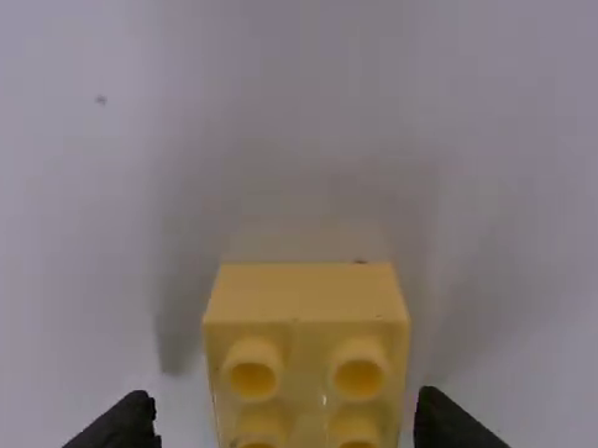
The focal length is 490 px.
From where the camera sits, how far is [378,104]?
0.259 ft

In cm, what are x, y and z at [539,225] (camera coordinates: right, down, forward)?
(4.3, 0.0, 8.8)

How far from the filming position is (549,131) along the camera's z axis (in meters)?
0.081

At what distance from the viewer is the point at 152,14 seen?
7.4 cm

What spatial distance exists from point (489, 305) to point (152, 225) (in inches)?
2.59

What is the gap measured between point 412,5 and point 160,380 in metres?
0.086

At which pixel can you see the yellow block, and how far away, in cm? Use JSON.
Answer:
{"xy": [305, 372], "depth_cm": 7.5}

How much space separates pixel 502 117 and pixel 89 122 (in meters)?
0.068

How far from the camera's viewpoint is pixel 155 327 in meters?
0.097

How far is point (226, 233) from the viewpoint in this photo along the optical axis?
8.8 centimetres

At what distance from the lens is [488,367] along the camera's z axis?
100 millimetres

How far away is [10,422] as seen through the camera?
0.108 meters

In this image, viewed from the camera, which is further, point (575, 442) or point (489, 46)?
point (575, 442)

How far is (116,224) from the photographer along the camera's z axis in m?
0.087

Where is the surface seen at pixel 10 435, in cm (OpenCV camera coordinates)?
(-6.8, 5.0, 10.9)

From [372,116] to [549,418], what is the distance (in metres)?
0.079

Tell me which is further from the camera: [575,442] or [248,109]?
[575,442]
